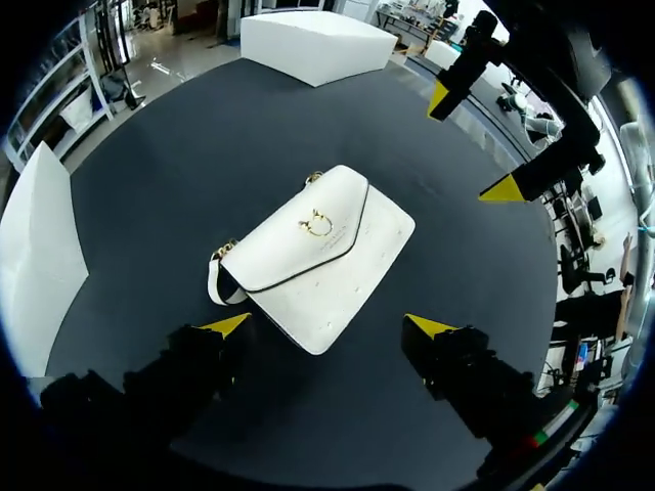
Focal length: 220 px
Let me know the depth of the bag @ (317, 258). -> 8.4 in
Would you mind estimating how wide the bag @ (317, 258) is? -> 5.2 in
